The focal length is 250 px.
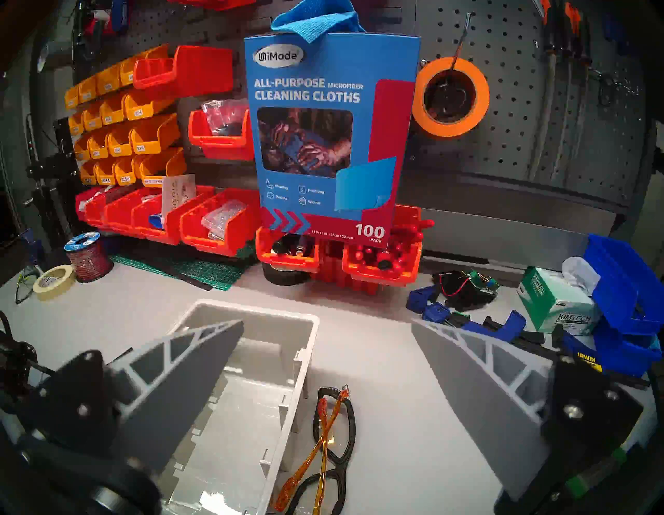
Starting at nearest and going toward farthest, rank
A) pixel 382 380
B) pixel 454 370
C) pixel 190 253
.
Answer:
pixel 454 370 < pixel 382 380 < pixel 190 253

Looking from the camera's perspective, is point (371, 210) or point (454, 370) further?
point (371, 210)

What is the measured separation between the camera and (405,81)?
22.3 cm

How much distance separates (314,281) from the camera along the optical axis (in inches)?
20.42

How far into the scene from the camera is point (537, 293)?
40.7cm

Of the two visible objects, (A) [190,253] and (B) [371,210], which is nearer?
(B) [371,210]

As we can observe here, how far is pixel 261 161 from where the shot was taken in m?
0.308

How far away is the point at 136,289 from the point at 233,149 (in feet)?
1.219

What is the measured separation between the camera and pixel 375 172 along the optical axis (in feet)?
0.922

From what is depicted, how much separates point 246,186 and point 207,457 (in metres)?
0.503

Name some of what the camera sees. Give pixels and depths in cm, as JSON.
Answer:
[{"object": "grey pegboard", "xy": [531, 108], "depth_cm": 33.2}]

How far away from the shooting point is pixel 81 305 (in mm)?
436

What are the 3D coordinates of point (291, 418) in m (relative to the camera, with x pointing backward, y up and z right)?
(-0.181, -0.124, -0.027)

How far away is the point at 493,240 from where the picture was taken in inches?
16.97

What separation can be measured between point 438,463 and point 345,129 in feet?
1.241

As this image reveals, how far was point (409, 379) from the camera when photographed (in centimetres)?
33.1

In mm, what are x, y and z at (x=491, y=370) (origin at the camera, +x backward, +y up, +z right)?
(-61, -31, 44)

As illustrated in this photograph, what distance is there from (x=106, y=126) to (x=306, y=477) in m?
0.832
